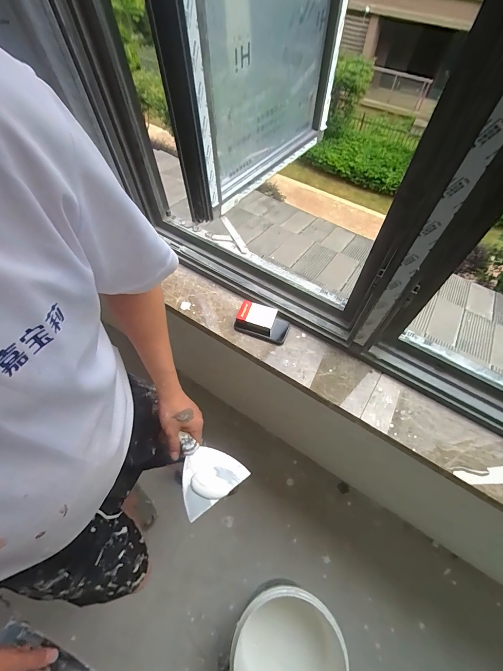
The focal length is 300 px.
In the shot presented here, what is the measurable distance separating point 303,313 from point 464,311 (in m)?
1.301

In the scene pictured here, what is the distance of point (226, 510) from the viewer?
1.229 metres

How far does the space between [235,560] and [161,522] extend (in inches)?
13.34

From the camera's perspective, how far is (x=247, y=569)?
113.7 cm

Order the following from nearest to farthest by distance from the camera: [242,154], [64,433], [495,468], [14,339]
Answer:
[14,339], [64,433], [495,468], [242,154]

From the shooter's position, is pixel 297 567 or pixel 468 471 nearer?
pixel 468 471

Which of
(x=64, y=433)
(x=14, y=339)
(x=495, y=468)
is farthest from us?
(x=495, y=468)

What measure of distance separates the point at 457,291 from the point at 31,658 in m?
2.072

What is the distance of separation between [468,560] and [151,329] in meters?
1.435

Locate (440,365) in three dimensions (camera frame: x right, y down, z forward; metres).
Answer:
(0.408, 0.064, 0.646)

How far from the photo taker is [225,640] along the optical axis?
3.349 feet

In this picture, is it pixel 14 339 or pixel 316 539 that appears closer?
pixel 14 339

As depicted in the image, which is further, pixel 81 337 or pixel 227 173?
pixel 227 173

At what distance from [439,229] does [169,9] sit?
543 millimetres

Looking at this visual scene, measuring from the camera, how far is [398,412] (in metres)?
0.647

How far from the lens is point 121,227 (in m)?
0.277

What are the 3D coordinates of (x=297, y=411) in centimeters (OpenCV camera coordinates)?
(19.9, 33.0, 130.3)

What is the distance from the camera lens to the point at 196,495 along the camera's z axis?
0.512m

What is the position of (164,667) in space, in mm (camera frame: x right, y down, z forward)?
(-285, 1087, 986)

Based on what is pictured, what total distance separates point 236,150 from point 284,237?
0.991m

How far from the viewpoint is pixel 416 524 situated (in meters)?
1.164

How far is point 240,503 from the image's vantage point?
1.245m

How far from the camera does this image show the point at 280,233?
176.7 centimetres
